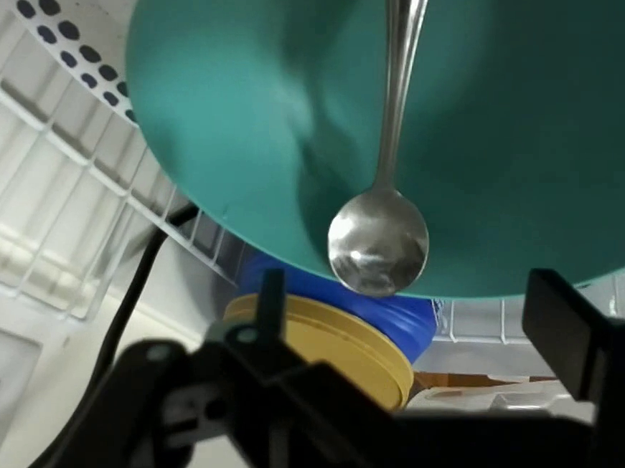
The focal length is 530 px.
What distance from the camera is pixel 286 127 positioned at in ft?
0.69

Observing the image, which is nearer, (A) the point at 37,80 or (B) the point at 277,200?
(B) the point at 277,200

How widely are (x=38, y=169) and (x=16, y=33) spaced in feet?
0.25

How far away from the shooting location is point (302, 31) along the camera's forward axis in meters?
0.18

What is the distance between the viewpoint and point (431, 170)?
0.23 m

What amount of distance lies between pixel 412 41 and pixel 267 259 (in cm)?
24.0

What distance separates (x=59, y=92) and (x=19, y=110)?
1.32 inches

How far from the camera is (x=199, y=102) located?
0.576 ft

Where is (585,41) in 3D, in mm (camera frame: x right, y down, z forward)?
(81, -57, 157)

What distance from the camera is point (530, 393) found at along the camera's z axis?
0.45 meters

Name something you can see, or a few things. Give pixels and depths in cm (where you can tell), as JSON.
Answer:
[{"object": "spoon", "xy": [379, 245]}, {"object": "teal bowl", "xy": [561, 155], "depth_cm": 19.1}]

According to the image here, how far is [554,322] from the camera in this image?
145mm

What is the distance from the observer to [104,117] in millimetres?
350

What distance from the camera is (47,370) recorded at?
32.2 centimetres

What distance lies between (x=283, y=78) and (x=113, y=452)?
0.15 metres

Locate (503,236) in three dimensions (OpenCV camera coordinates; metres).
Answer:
(0.078, 0.001, 0.216)

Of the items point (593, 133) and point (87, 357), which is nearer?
point (593, 133)

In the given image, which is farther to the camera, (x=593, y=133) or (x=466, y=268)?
(x=466, y=268)
